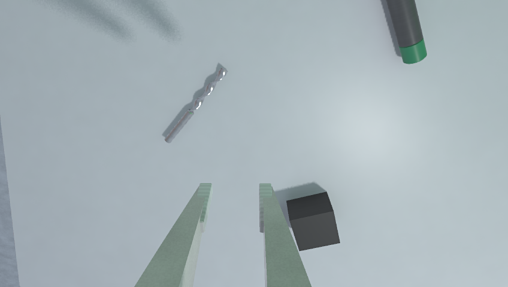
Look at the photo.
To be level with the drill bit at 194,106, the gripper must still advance 10 cm.
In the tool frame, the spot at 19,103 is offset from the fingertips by 19 cm left, 1 cm up and 10 cm forward.
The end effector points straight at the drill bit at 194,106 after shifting 4 cm left and 1 cm up.
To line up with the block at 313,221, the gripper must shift right.
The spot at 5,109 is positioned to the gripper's left.
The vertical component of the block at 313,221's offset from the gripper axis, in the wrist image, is 10 cm down.
